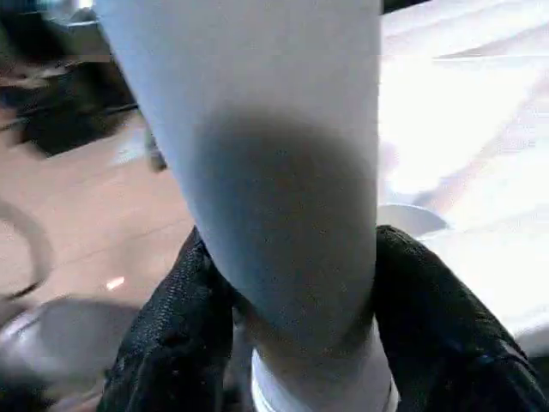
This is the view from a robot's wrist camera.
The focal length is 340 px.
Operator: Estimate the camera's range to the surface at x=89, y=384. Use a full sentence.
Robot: Looking through the camera, the surface at x=89, y=384 is about 29.4 cm away.
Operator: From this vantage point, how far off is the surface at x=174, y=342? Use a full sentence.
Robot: The picture puts the surface at x=174, y=342 at a depth of 6.5 cm.
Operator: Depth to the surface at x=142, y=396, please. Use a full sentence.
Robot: The distance between the lens and the surface at x=142, y=396 is 5.8 cm.
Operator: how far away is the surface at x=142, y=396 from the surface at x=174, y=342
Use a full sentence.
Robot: The actual distance between the surface at x=174, y=342 and the surface at x=142, y=396 is close to 1.0 cm.
